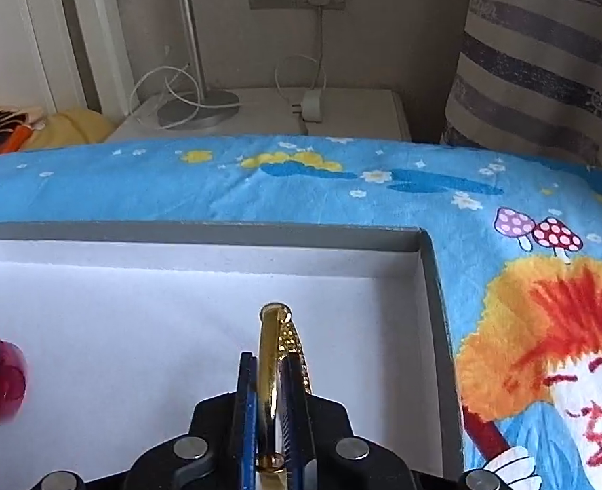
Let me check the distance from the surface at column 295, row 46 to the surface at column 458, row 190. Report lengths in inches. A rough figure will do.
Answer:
23
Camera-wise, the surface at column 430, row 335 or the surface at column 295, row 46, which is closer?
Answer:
surface at column 430, row 335
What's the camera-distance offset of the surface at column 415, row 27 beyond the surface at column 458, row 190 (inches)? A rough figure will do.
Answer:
17
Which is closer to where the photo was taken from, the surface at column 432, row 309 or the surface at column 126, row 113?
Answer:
surface at column 432, row 309
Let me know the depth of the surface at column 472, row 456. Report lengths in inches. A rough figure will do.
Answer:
6
